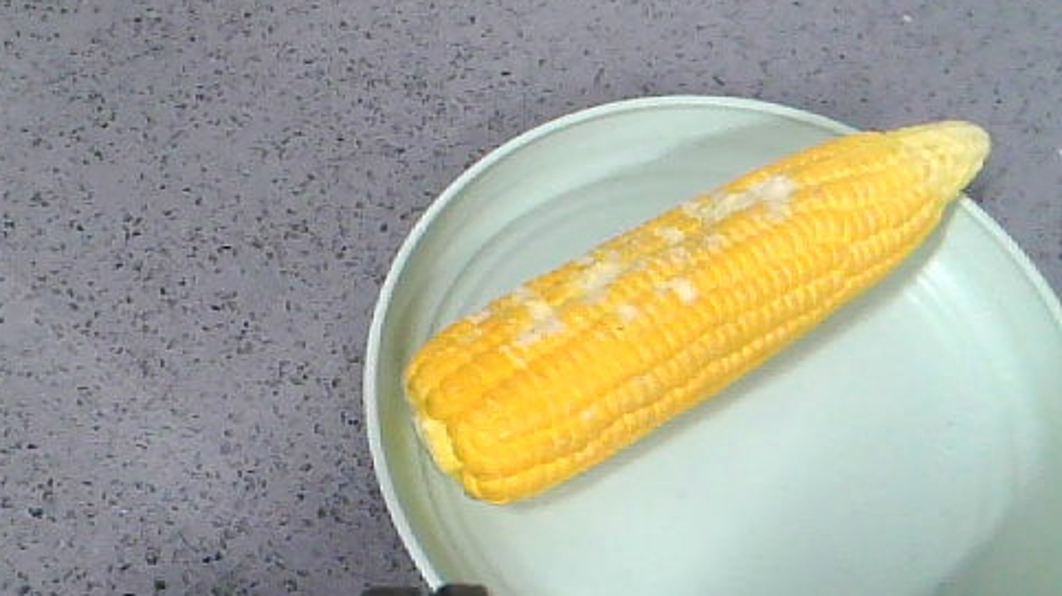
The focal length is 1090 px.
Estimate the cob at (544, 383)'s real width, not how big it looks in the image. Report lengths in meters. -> 0.05
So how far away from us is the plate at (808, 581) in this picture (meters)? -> 0.29
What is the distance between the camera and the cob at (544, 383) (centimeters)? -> 26
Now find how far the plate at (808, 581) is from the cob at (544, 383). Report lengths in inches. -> 4
